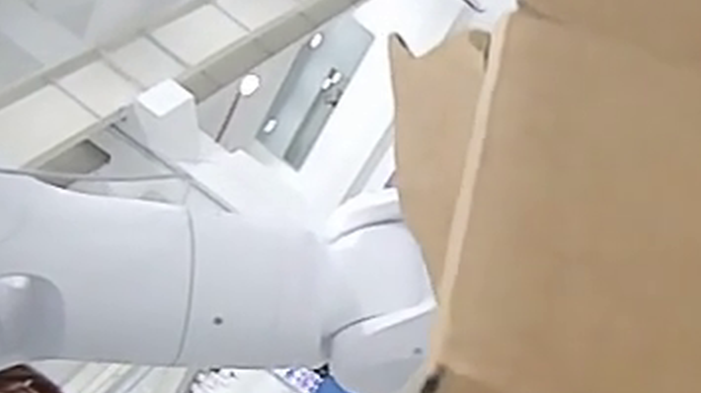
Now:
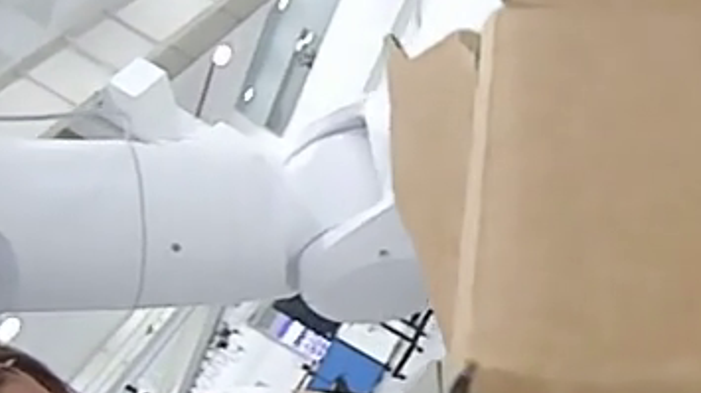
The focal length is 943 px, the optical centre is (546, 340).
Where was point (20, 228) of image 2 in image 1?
[72, 281]
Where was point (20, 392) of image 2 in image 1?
out of view
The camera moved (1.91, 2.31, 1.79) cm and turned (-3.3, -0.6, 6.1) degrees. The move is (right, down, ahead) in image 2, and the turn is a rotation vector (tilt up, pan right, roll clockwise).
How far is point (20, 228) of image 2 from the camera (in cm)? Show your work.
Same point in image 1: (72, 281)
Lens distortion: too large to triangulate
Depth by eye ≈ 43.5 cm
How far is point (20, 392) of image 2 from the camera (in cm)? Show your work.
Same point in image 1: out of view, so can't triangulate
Depth by eye ≈ 85.1 cm
